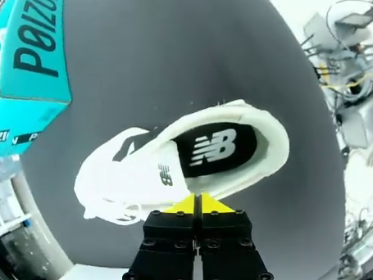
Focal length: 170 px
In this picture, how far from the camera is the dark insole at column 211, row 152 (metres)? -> I'd say 0.186 metres.
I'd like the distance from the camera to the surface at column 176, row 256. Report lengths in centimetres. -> The surface at column 176, row 256 sits about 6.4 centimetres away.
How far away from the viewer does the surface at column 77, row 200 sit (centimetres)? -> The depth is 28.7 centimetres.
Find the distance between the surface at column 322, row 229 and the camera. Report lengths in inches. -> Roughly 8.3 inches.
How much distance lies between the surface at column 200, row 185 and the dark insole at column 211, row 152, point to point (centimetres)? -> approx 3.9 centimetres
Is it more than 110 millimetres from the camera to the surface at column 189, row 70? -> Yes
